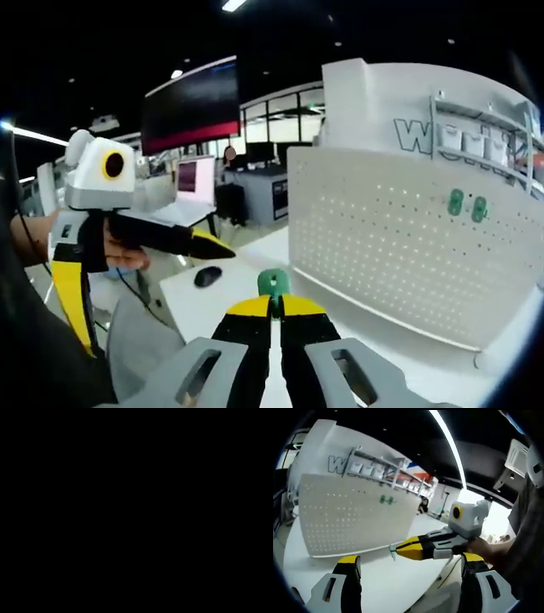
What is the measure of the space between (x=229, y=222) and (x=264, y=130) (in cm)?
295.8

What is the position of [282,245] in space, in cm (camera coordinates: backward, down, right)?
(-68.8, 16.2, 4.1)

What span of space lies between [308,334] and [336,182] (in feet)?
1.113

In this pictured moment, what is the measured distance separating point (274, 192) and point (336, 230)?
207.5 cm

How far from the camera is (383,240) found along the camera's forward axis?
1.002ft

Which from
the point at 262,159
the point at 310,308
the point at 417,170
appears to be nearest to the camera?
the point at 310,308

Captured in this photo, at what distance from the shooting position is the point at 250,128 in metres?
4.946

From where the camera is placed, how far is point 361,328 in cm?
30.4

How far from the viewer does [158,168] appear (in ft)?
12.726

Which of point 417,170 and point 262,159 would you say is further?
point 262,159

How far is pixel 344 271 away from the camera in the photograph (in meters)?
0.398

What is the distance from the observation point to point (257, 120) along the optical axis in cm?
467.5

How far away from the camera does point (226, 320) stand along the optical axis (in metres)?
0.071

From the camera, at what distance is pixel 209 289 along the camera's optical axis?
469 mm

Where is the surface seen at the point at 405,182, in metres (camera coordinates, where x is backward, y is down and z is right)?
(-0.249, -0.041, 0.229)

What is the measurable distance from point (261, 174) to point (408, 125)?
2278 millimetres

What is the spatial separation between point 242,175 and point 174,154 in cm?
249.2

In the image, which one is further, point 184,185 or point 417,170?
point 184,185

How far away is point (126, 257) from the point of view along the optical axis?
14.3 centimetres

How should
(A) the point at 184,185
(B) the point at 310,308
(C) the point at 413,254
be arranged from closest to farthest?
1. (B) the point at 310,308
2. (C) the point at 413,254
3. (A) the point at 184,185

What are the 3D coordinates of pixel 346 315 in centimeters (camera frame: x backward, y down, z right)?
(-35.3, 26.9, 18.1)

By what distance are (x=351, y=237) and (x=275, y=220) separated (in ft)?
7.355

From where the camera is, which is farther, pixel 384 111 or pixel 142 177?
pixel 142 177
